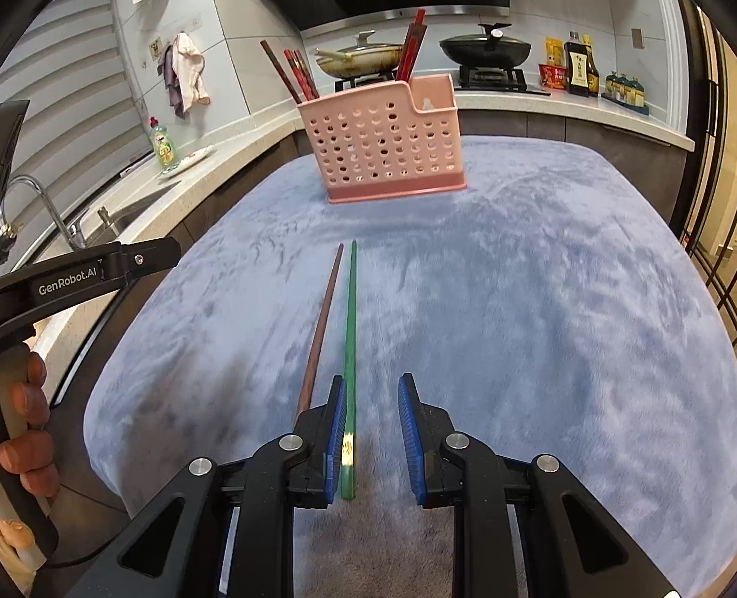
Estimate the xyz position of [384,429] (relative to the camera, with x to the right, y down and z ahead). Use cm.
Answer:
(0.9, 7.7, 16.5)

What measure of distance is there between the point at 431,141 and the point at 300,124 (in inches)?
25.60

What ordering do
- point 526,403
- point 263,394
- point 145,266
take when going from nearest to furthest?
point 145,266 → point 526,403 → point 263,394

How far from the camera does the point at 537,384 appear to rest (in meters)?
0.16

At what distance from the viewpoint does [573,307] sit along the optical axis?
0.614 feet

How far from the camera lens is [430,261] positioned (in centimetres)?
26.2

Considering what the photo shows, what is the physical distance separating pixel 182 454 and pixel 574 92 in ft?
4.48

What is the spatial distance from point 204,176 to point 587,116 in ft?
3.16

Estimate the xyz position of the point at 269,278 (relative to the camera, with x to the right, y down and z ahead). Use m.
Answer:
(-0.104, -0.023, 0.302)

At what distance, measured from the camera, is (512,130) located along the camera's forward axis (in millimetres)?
666

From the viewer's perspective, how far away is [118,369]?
0.26 metres

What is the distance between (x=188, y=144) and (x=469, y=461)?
1.24 m

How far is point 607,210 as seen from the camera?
0.863 ft

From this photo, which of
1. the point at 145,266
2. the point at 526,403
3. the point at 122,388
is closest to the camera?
the point at 145,266

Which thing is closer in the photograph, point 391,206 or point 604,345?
point 604,345

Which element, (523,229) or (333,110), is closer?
(523,229)

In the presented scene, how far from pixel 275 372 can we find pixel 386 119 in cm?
28.7

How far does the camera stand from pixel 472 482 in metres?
0.06

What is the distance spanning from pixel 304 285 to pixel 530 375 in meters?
0.21

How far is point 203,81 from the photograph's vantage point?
0.69m

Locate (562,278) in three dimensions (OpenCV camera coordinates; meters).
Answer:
(0.160, -0.018, 0.209)

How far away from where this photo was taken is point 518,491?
59 millimetres
